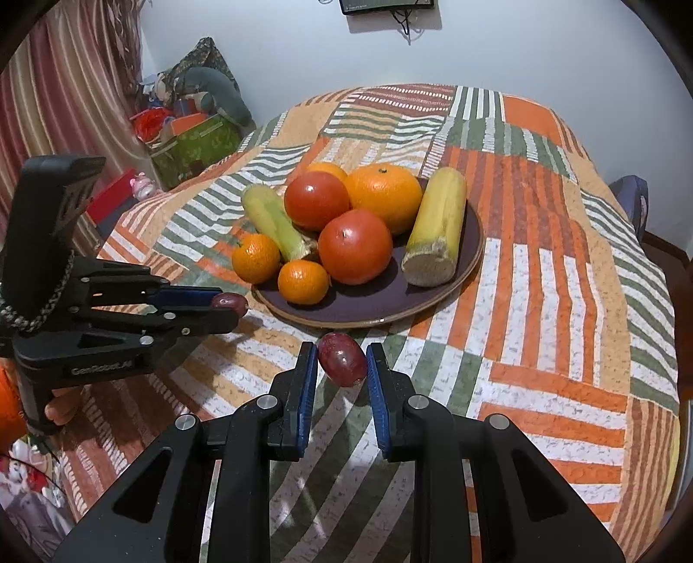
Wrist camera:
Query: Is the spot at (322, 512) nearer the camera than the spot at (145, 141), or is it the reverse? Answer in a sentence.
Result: The nearer to the camera, of the spot at (322, 512) and the spot at (145, 141), is the spot at (322, 512).
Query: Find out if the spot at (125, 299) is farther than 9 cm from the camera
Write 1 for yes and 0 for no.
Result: 1
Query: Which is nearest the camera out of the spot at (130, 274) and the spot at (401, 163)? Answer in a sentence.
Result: Looking at the spot at (130, 274) and the spot at (401, 163), what sits nearer the lens is the spot at (130, 274).
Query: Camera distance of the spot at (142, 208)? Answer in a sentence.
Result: The depth at the spot at (142, 208) is 33.2 cm.
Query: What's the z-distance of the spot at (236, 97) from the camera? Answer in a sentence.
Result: By my estimate, the spot at (236, 97) is 118.5 cm from the camera.
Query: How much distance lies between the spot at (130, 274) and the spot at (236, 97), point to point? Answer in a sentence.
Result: From the spot at (130, 274) to the spot at (236, 97) it is 157.0 cm.
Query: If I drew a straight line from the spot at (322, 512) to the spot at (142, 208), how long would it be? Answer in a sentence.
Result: distance from the spot at (322, 512) to the spot at (142, 208) is roughly 45.5 cm
